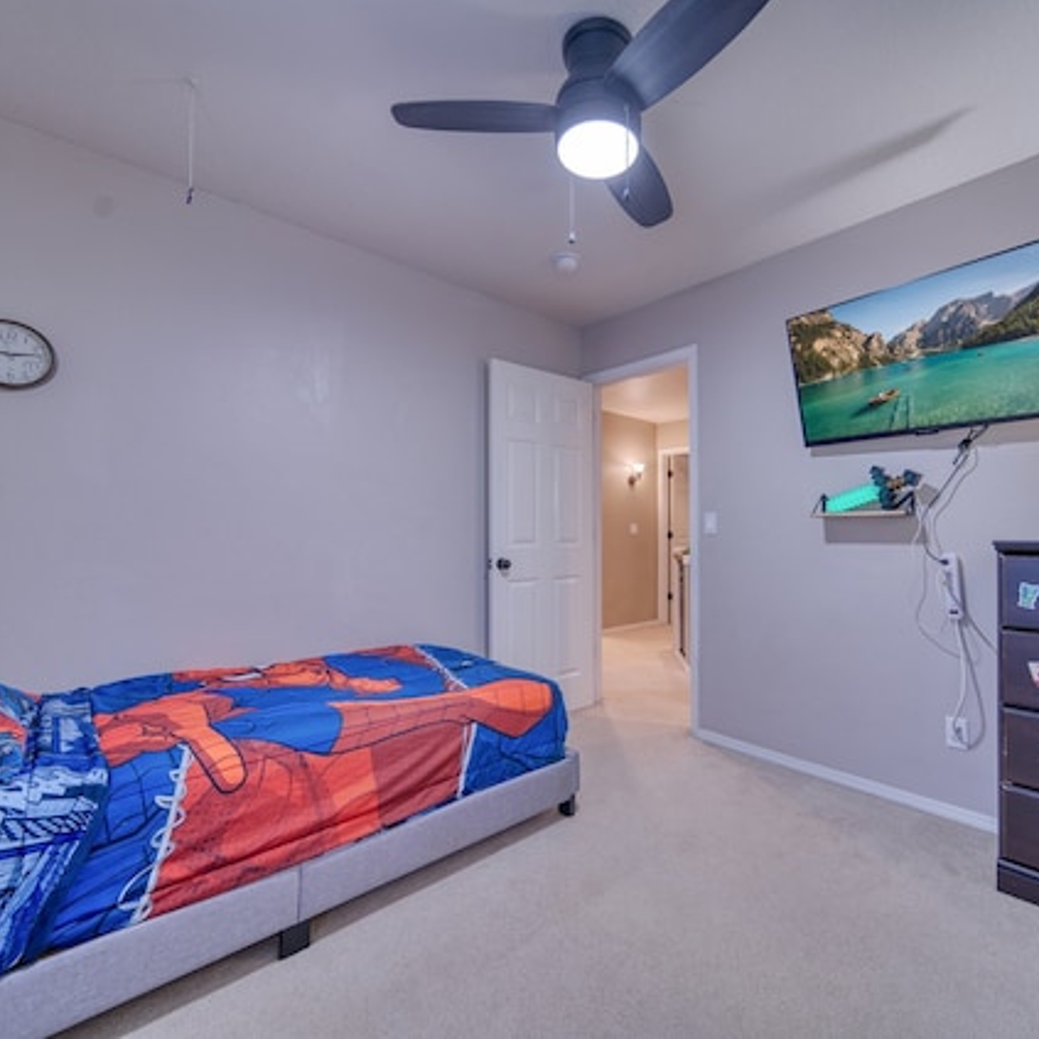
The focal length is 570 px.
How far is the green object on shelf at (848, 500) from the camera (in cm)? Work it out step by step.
Endpoints: (823, 508), (878, 492)
Actual size ≈ 26.7 cm
Apparent size = √((878 - 823)² + (508 - 492)²) = 57 px
Distance from the camera = focal length × actual size / apparent size = 570 × 26.7 / 57 = 267.0 cm
